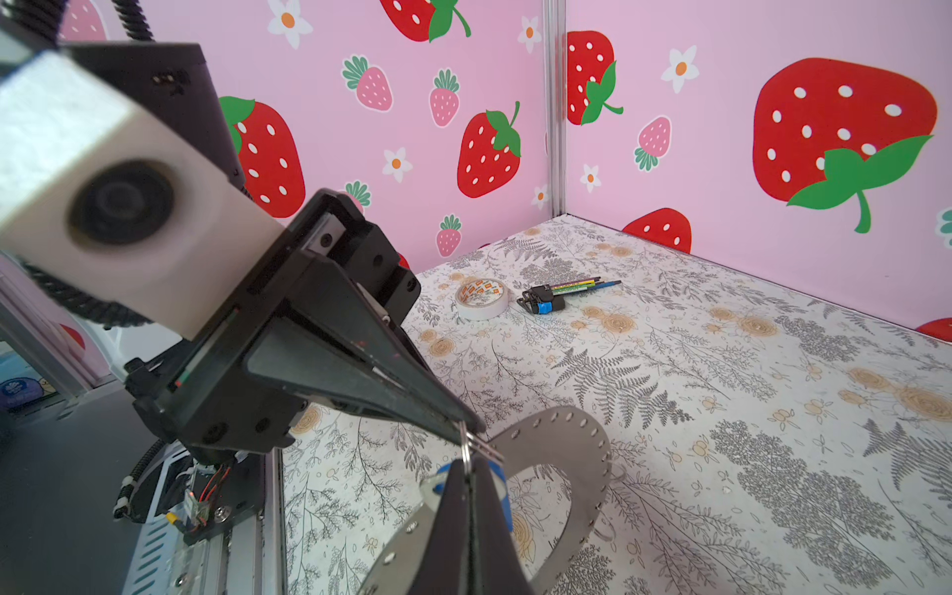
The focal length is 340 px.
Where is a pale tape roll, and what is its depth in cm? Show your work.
Pixel: (481, 296)
Opposite edges: (457, 307), (508, 291)
Span in the image = √((508 - 457)² + (307 - 291)²) = 53 px
True span ≈ 9.1 cm
Distance = focal length × true span / span in the image = 340 × 9.1 / 53 = 58.4 cm
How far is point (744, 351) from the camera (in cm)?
41.3
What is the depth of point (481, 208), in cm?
81.5
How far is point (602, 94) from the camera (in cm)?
70.1
